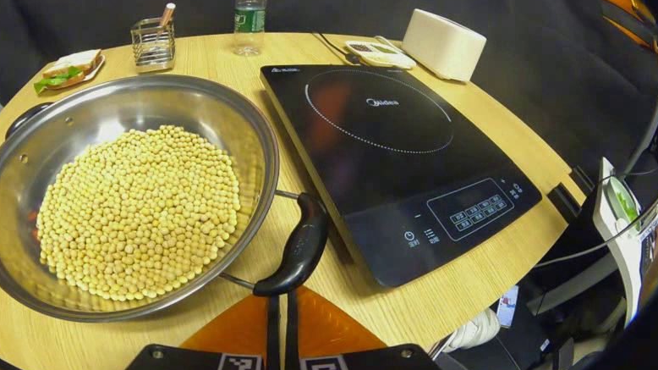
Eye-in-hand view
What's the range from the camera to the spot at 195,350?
0.067 m.
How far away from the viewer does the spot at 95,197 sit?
0.181 m.
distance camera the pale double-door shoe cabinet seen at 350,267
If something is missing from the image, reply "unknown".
unknown
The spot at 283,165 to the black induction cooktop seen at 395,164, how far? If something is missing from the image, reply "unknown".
0.118 m.
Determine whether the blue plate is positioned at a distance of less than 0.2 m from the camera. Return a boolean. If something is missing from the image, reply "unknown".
unknown
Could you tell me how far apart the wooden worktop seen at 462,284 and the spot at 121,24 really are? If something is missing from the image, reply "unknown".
0.965 m.
